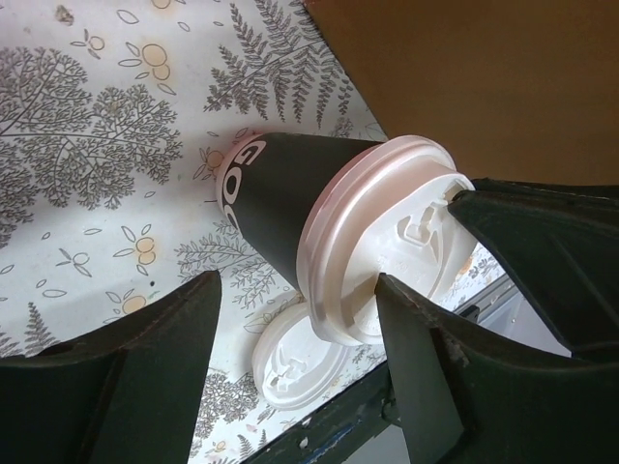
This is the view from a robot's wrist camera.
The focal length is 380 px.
Let me know the depth of the surface at (184,240). Measure in metres. Format: JSON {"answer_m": 0.220}
The surface at (600,403) is how far from the surface at (184,240) in metres? Format: JSON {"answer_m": 0.206}
Depth-wise, which is further back, the surface at (93,197) or the surface at (539,170)? Format: JSON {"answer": "surface at (539,170)"}
distance from camera to the surface at (600,403) in metres? Format: JSON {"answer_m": 0.042}
Who's closer to the camera, the surface at (418,61) or the surface at (103,335)? Format: JSON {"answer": "surface at (103,335)"}
I want to know how far the surface at (415,297) is from the surface at (418,61). Measure in metres. Format: JSON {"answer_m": 0.145}
